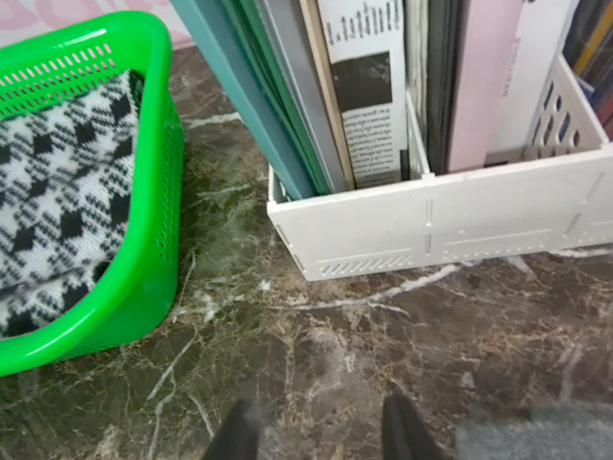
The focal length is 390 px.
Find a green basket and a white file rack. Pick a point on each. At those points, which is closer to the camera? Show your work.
Green basket: pixel (11, 81), depth ≈ 34.4 cm
White file rack: pixel (594, 191), depth ≈ 19.9 cm
Depths: 19.9 < 34.4
Answer: white file rack
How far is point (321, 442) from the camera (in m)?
0.224
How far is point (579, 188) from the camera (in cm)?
19.6
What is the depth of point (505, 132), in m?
0.256
